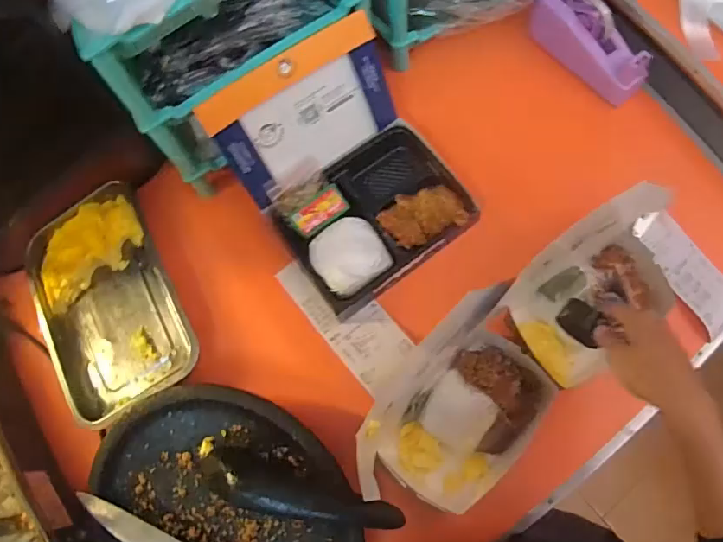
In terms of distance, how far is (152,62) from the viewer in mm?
518

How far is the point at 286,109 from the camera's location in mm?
601

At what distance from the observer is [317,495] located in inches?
21.81

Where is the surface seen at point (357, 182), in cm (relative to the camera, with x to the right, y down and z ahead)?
(-0.6, -11.4, 68.6)

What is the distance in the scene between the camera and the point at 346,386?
61.3 cm

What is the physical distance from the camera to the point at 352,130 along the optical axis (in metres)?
0.65

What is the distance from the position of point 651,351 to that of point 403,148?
0.43m

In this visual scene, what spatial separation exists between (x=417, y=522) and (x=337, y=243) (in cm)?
34.5

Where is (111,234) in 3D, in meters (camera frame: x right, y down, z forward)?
(-0.362, -0.047, 0.706)

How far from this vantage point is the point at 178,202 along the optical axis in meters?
0.74

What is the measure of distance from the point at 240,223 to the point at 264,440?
11.61 inches

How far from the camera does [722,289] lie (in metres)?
0.60

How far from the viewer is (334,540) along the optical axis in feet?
1.79

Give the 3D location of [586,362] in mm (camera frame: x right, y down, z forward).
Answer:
(272, 115, 603)

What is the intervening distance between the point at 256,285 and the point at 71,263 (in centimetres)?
28.5

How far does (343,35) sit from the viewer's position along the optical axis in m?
0.56

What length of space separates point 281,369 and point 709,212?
0.78 m
